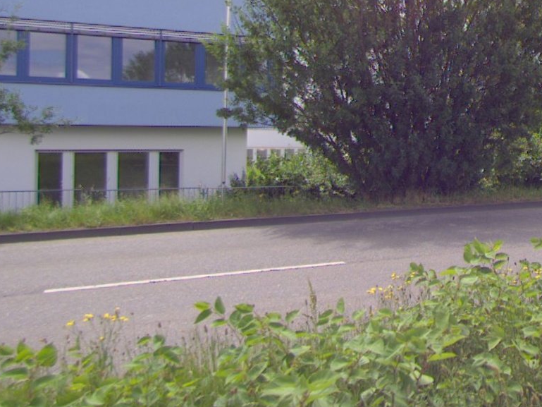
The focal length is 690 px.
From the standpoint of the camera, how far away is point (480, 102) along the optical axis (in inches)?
525

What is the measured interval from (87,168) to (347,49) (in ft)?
63.8

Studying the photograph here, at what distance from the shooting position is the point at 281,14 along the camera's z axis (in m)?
11.8

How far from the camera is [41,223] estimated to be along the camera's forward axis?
422 inches

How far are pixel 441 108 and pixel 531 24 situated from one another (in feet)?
11.5

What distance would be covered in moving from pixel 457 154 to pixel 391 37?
109 inches

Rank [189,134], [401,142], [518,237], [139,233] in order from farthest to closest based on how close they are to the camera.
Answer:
[189,134], [401,142], [139,233], [518,237]

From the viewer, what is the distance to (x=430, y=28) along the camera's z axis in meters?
13.1

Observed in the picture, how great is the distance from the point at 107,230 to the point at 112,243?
111 centimetres

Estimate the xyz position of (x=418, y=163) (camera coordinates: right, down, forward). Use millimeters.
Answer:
(2780, -691, 13034)

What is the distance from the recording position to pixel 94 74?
74.6ft

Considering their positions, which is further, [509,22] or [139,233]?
[509,22]

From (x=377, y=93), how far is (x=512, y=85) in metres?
2.83

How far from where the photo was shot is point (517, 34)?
43.8 ft

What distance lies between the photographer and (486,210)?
11.8 m

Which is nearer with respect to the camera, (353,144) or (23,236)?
(23,236)

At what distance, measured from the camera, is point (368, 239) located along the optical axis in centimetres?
917

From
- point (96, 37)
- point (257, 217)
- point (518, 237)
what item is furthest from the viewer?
point (96, 37)

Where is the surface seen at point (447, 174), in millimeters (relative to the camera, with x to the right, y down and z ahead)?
(3537, -513, 13695)

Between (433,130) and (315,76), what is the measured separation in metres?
2.46

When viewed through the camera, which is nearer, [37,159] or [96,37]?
[37,159]

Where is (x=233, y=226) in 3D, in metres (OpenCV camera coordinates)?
(-0.51, 0.31, 10.81)

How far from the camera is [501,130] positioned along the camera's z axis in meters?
13.7
